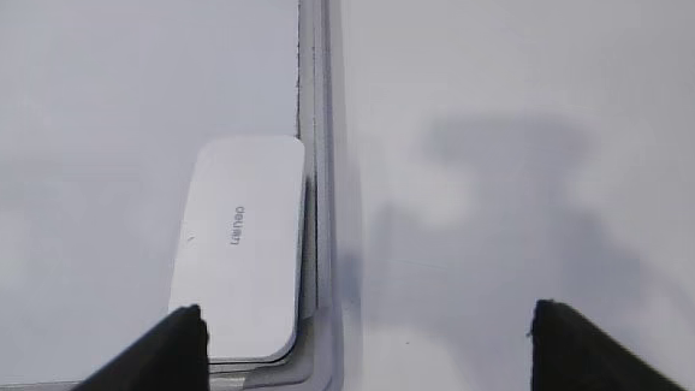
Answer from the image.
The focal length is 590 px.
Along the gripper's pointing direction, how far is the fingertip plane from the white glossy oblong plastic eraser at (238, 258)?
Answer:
16.4 centimeters.
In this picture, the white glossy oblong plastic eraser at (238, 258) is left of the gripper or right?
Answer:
That's left.
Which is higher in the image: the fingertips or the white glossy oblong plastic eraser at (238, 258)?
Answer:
The white glossy oblong plastic eraser at (238, 258) is higher in the image.
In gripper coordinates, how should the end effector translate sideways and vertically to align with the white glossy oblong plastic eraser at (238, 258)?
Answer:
Move 6.2 centimeters left and 6.8 centimeters down.
